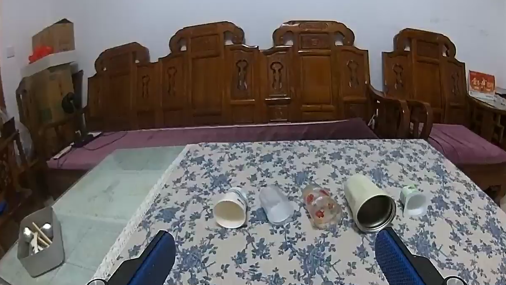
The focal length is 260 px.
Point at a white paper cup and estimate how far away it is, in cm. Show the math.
Position in the image: (231, 208)
Edge pixels: (213, 208), (246, 208)
Apparent size = 246 - 213 = 33 px
Physical size ≈ 7.1 cm
Distance = focal length * physical size / apparent size = 260 * 7.1 / 33 = 55.9 cm
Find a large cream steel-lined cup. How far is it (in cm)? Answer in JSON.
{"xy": [372, 208], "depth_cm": 52.0}
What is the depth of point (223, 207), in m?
0.53
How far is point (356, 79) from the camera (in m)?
1.54
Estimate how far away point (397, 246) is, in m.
0.10
